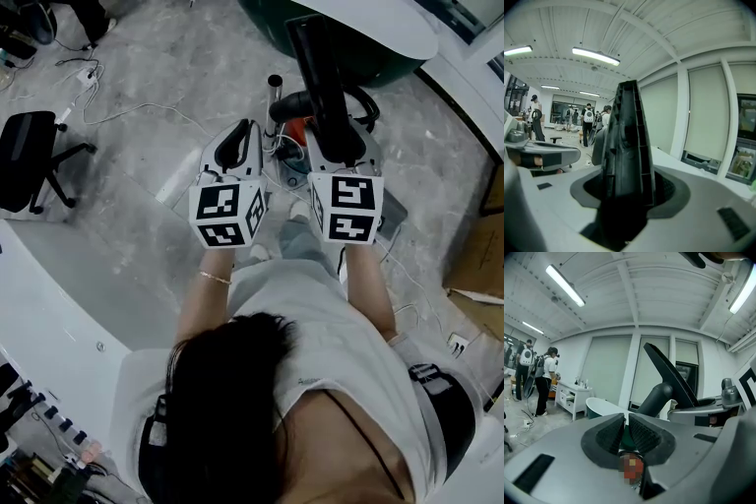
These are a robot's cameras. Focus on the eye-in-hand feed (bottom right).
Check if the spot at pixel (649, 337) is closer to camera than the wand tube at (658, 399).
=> no
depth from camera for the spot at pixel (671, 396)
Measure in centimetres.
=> Estimated at 12.6cm.
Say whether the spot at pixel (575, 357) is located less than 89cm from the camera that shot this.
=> no
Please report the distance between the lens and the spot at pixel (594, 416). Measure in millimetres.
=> About 945mm from the camera.
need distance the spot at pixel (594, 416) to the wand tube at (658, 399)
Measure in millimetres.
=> ~1125mm
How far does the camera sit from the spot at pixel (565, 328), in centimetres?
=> Close to 213.6cm.
